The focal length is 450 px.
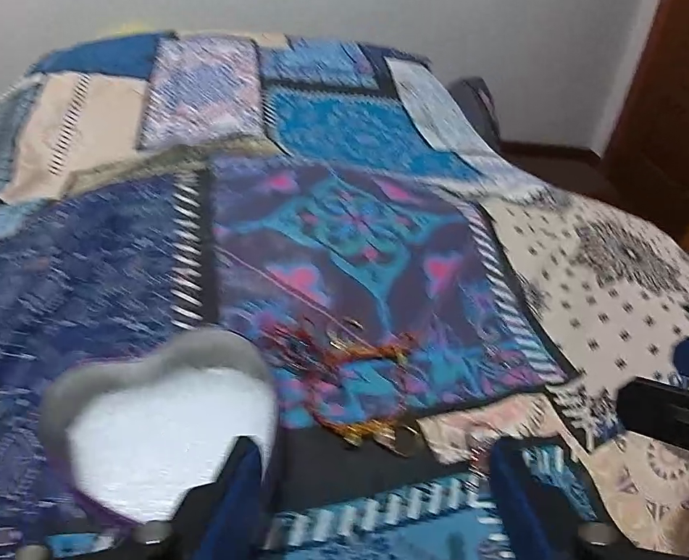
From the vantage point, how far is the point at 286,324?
0.784ft

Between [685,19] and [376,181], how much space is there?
2028 millimetres

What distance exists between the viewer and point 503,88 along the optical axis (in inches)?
65.56

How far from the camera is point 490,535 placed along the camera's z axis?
0.15m

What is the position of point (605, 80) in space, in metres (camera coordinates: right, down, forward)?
(1.226, -1.013, 1.738)

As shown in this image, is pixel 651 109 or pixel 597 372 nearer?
pixel 597 372

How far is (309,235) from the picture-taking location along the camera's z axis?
0.27m

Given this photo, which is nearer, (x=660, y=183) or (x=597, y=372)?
(x=597, y=372)

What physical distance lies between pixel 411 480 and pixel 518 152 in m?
2.01

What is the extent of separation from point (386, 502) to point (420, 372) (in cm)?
8.2

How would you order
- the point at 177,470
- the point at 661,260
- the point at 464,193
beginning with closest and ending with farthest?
the point at 177,470, the point at 661,260, the point at 464,193

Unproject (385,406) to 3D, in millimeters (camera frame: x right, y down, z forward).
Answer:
(20, 61, 211)

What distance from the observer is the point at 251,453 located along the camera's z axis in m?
0.10

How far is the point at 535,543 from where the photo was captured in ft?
0.23

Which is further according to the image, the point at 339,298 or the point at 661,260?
the point at 661,260

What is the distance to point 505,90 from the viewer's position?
167.7 centimetres

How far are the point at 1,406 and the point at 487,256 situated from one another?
0.32m

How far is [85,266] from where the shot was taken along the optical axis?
0.785 feet

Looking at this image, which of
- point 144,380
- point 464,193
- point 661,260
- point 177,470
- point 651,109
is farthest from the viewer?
point 651,109

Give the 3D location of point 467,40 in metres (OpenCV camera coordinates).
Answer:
(0.444, -0.924, 1.476)

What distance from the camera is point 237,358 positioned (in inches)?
7.15

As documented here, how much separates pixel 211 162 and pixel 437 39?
1.44 meters

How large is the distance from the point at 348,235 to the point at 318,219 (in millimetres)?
23
